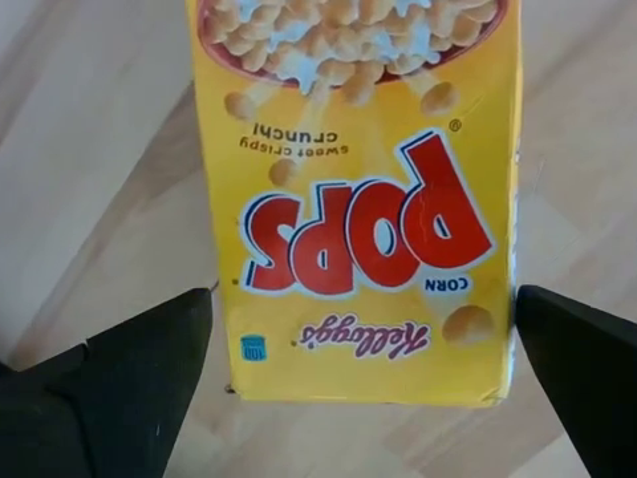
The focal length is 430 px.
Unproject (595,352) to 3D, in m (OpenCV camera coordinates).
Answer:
(0.052, 0.021, 0.079)

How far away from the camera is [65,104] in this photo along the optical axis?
152mm

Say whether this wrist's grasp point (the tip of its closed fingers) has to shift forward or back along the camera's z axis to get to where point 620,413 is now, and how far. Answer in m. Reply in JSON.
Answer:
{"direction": "back", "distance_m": 0.035}

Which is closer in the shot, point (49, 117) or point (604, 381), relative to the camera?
point (604, 381)

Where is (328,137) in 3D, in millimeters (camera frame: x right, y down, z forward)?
(2, -23, 99)

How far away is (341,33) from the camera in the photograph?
9.4cm

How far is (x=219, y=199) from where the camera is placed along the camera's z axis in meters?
0.10

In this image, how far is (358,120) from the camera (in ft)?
0.32

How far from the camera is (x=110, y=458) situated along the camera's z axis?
6.8 cm

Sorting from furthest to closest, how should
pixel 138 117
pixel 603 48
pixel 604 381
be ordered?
1. pixel 138 117
2. pixel 603 48
3. pixel 604 381

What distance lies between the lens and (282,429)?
0.549 feet

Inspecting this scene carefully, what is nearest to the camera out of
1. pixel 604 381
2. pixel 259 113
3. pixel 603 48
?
pixel 604 381

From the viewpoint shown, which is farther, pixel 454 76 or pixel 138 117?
pixel 138 117

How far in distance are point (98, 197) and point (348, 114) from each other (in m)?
0.11

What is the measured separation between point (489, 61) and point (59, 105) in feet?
0.46

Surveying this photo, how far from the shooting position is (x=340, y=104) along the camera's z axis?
97mm

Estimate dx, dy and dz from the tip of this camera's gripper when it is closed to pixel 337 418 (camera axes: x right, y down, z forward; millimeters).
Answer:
(-7, 50, 54)

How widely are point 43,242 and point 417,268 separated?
14.3 cm

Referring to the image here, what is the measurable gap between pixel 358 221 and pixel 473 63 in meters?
0.04

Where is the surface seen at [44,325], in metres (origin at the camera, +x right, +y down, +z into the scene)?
(-0.109, 0.035, 0.174)

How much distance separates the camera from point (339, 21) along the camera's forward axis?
0.09m

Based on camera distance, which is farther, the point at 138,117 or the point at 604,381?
the point at 138,117

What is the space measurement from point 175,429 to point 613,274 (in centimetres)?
13.6

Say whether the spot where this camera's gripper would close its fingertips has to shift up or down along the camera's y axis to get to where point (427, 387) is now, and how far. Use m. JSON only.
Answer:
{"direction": "down", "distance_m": 0.019}

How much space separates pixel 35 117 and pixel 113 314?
0.08 meters

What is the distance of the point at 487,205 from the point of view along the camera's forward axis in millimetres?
97

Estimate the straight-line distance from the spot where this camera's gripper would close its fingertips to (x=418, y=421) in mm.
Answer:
73
